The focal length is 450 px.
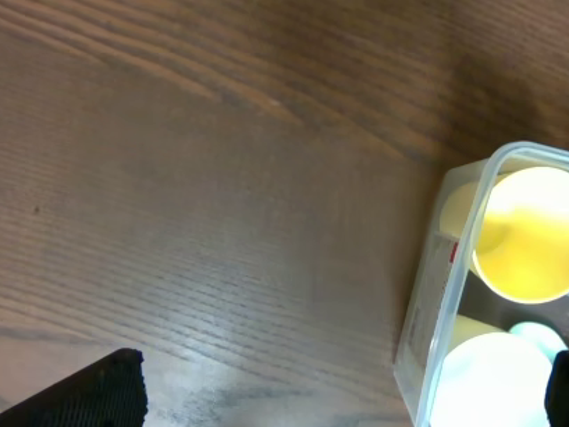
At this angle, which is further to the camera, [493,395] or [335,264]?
[335,264]

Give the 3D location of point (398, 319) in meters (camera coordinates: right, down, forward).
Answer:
(0.084, 0.078, 0.326)

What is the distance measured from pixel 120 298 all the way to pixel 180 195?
8.2 cm

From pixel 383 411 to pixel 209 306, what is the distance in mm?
150

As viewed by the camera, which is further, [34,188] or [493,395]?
[34,188]

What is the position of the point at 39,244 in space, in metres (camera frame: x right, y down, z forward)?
(-0.162, 0.020, 0.322)

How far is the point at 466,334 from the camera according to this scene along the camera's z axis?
24.2 cm

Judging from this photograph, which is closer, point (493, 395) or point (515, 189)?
point (493, 395)

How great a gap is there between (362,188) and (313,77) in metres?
0.085

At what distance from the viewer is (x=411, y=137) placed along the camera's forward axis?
1.039 feet

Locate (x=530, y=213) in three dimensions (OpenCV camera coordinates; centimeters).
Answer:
(16.6, 0.0, 28.8)

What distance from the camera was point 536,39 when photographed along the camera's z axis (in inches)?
12.27

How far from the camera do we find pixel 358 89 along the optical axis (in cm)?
31.5

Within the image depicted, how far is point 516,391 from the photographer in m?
0.237

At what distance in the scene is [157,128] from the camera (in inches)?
12.47

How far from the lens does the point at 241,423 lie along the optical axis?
0.331 meters

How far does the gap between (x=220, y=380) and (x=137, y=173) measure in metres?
0.156

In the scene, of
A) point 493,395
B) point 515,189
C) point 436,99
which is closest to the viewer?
point 493,395

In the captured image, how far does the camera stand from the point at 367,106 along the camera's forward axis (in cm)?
31.5

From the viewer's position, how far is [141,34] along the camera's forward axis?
0.312 metres

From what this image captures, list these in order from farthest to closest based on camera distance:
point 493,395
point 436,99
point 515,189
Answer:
1. point 436,99
2. point 515,189
3. point 493,395

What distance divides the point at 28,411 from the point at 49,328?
0.925 feet

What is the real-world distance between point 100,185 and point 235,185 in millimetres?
89
